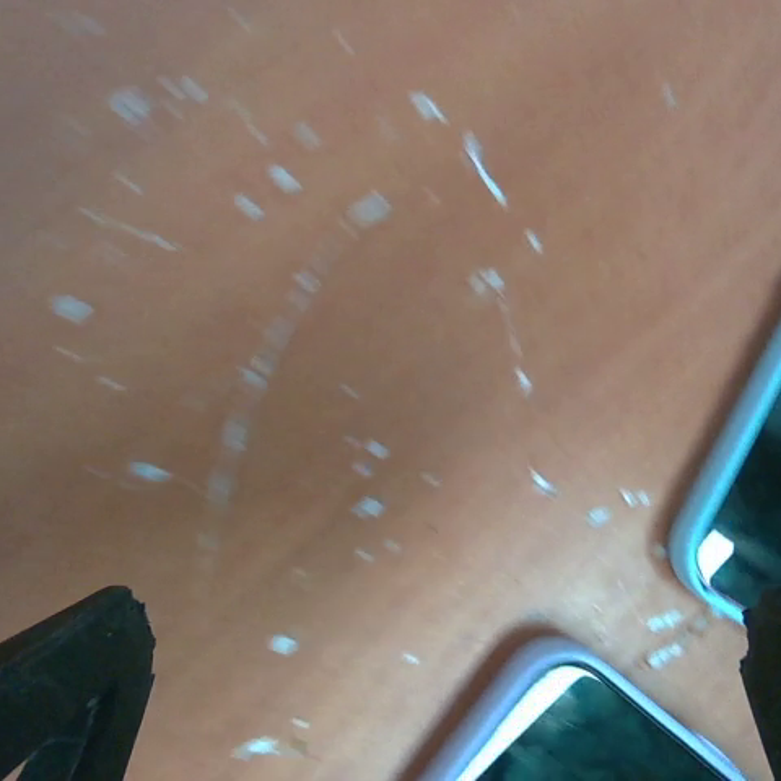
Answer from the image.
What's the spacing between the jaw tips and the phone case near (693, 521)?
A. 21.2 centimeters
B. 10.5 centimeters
B. 10.5 centimeters

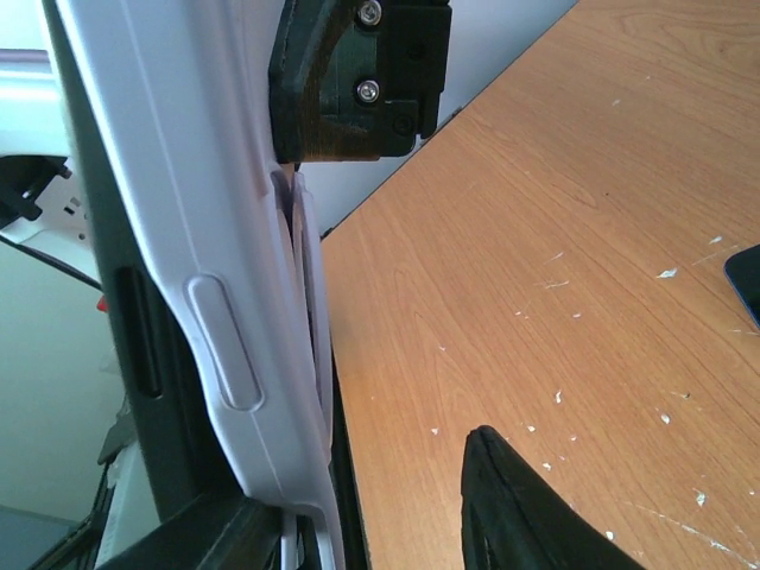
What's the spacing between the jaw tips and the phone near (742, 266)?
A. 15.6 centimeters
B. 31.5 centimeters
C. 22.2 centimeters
B. 31.5 centimeters

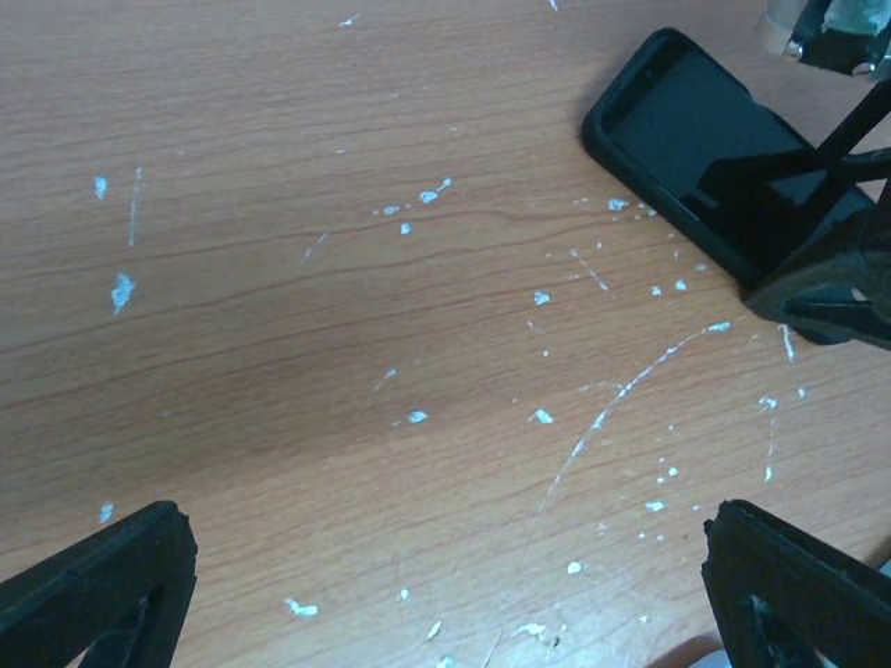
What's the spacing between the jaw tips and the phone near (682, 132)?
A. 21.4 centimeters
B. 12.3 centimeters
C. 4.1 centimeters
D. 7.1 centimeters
A. 21.4 centimeters

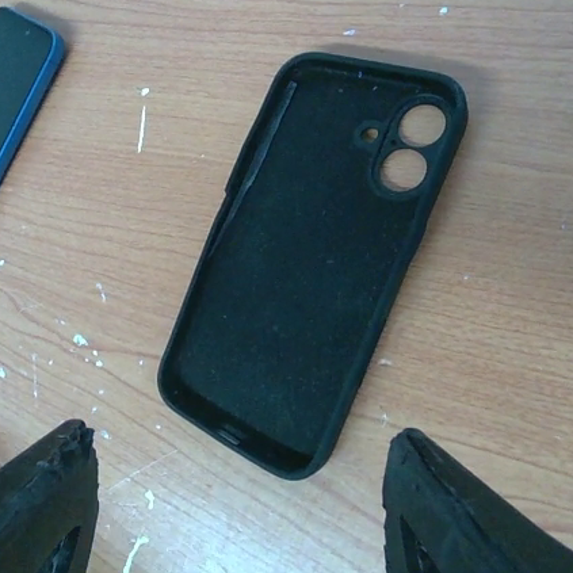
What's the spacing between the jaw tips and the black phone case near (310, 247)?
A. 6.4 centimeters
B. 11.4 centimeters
B. 11.4 centimeters

